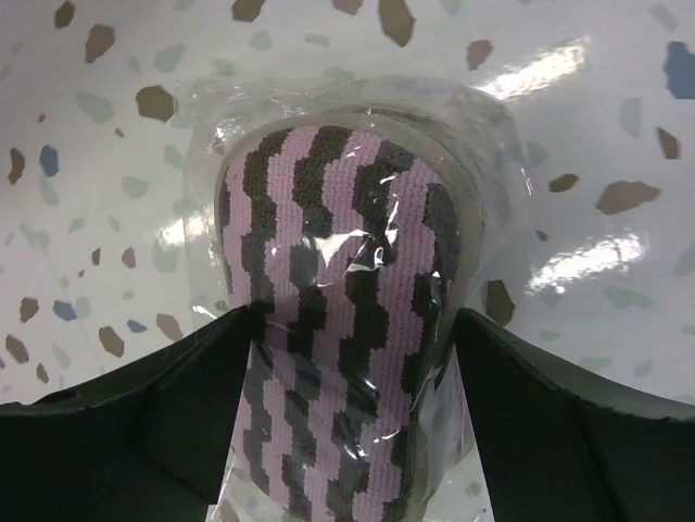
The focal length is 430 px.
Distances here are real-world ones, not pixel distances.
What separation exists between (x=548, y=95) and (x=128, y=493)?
0.562 ft

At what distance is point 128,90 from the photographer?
194 mm

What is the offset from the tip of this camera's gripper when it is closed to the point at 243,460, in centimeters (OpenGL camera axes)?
(-4.2, -5.6, -1.4)

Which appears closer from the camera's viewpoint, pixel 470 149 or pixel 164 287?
pixel 470 149

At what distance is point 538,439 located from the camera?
3.27 inches

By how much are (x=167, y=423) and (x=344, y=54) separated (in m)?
0.147

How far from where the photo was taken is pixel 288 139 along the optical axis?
0.127 meters

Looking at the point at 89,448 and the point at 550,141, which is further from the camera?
the point at 550,141

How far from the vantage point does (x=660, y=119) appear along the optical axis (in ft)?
0.490

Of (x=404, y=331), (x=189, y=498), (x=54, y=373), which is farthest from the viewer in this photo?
(x=54, y=373)

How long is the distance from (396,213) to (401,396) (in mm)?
55

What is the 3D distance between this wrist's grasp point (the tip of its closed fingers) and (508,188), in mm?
80

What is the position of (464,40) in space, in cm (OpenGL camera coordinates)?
(4.0, 8.4, -15.8)

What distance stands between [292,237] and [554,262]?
4.19 inches

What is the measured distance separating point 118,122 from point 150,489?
0.179 meters

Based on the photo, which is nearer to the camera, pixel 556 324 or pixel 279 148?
pixel 279 148

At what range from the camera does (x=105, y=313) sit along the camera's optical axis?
22.9 centimetres

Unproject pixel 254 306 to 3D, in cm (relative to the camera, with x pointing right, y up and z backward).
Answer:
(-3.3, -1.3, -14.1)

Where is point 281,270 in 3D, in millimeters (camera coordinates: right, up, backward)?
(-23, -1, -133)

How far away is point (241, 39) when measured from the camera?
17.7 cm

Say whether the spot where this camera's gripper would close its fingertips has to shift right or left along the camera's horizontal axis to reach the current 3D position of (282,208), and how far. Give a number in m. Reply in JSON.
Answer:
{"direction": "left", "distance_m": 0.020}

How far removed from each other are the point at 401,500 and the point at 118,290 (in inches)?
6.89

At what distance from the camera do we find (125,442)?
70mm

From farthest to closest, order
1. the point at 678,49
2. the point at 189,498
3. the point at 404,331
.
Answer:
the point at 678,49 → the point at 404,331 → the point at 189,498

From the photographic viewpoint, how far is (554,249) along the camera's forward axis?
168mm

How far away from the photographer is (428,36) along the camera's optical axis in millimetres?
160

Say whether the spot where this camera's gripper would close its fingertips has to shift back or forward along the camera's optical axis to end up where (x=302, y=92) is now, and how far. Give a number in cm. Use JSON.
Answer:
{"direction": "forward", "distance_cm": 2.7}
